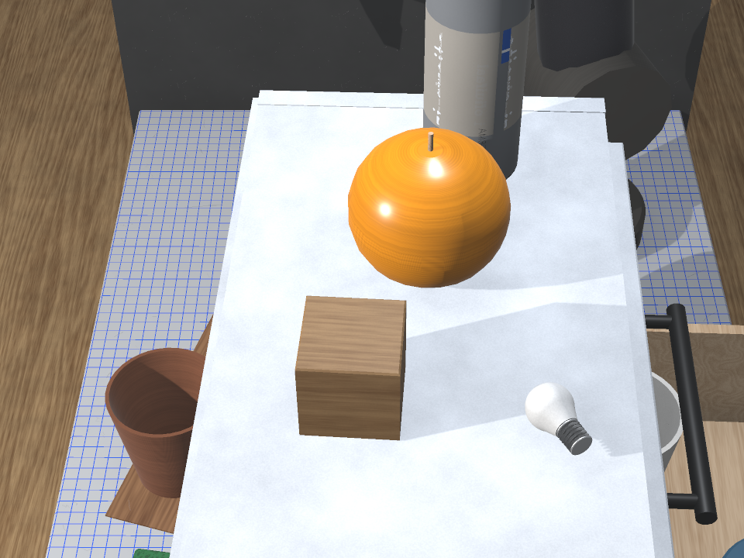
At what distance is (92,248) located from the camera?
225.2 centimetres

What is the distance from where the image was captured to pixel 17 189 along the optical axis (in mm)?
2357

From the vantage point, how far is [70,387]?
2040 mm

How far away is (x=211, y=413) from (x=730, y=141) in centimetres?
194.2

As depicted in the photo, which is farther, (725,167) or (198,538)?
(725,167)

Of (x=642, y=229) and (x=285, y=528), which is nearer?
(x=285, y=528)

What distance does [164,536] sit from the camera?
1083 mm

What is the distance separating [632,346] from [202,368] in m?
0.477

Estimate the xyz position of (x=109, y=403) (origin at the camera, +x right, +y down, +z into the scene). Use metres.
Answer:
(-0.200, 0.095, 1.055)

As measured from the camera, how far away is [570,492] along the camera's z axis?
61.4 cm

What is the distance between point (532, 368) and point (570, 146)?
17.2 centimetres

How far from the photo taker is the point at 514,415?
64.6cm

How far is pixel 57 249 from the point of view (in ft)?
7.385

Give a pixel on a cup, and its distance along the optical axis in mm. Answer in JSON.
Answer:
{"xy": [160, 408], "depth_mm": 1126}

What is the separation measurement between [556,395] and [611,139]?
59.6 cm

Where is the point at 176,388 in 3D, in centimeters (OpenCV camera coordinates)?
(-15.8, 8.8, 111.7)

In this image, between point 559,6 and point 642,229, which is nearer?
point 559,6

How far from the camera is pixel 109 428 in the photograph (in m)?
1.161
